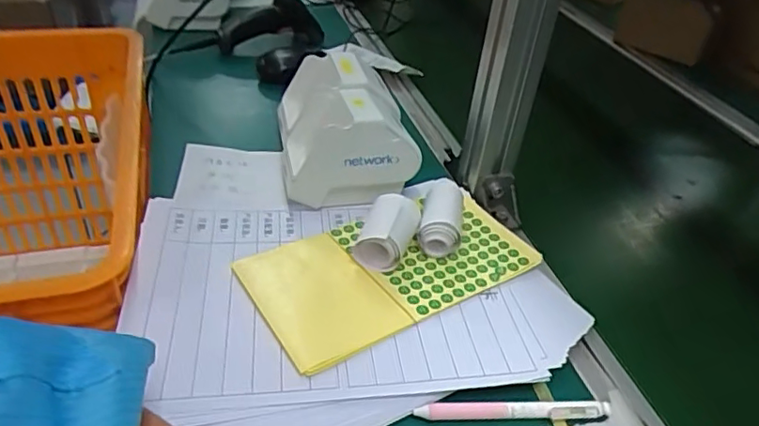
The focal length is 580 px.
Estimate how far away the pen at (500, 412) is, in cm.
39.4
